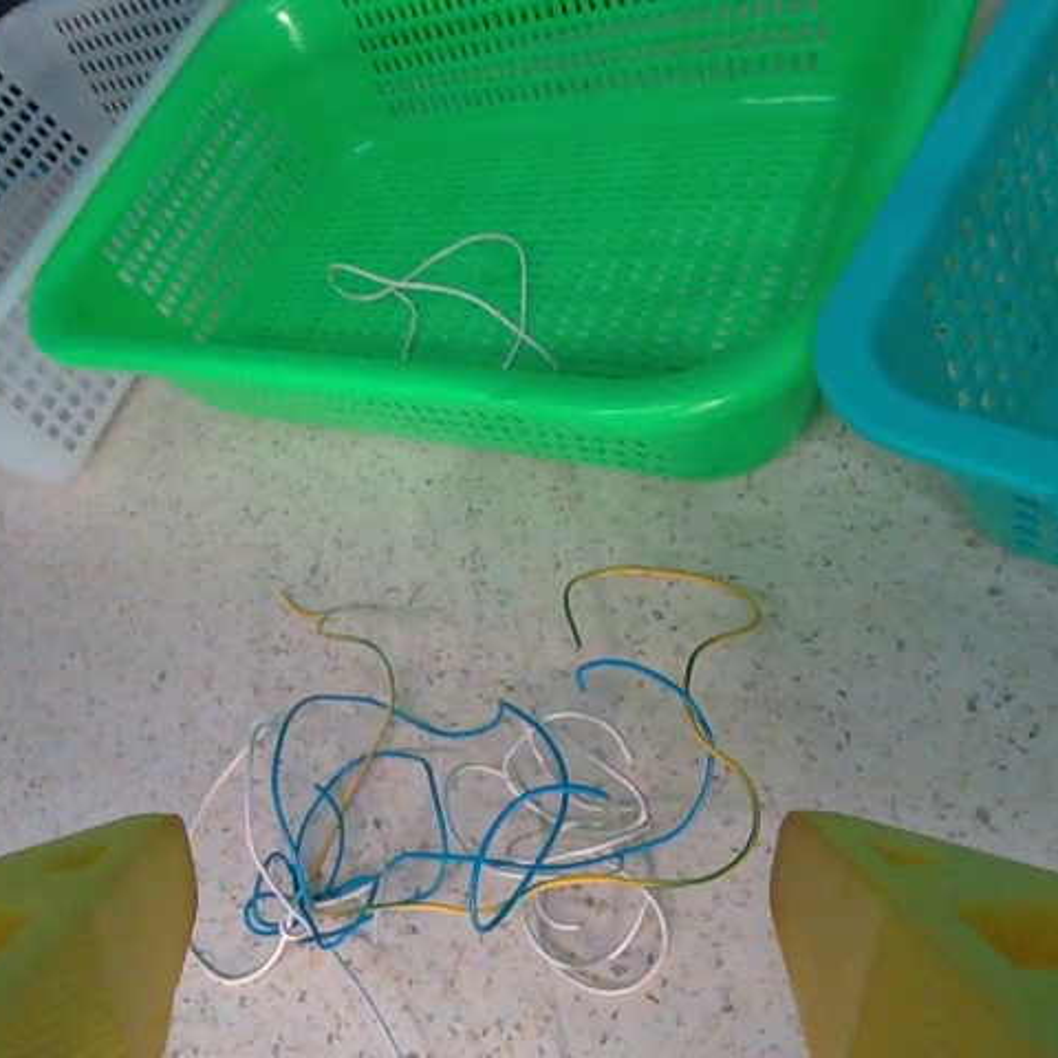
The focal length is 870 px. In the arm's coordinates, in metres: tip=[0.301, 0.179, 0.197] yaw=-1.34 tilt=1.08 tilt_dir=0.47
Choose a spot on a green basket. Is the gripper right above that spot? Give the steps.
Green basket: at (422, 375)
Where the gripper would land: (750, 997)
Gap right in the image ≈ -0.053 m
Gap up in the image ≈ 0.162 m
Image right, in the arm's axes = (cos(yaw), sin(yaw)) = (cos(-1.34), sin(-1.34)) = (0.229, -0.973)
Image up, in the arm's axes = (-sin(yaw), cos(yaw)) = (0.973, 0.229)
Move = gap right * image right + gap up * image up = -0.053 * (0.229, -0.973) + 0.162 * (0.973, 0.229) = (0.145, 0.089) m
Goal = tip + move = (0.301, 0.179) + (0.145, 0.089) = (0.446, 0.268) m
Distance to move = sqrt(0.145^2 + 0.089^2) = 0.170 m
Lined up (within 0.02 m)? 0.170 >= 0.02, so no
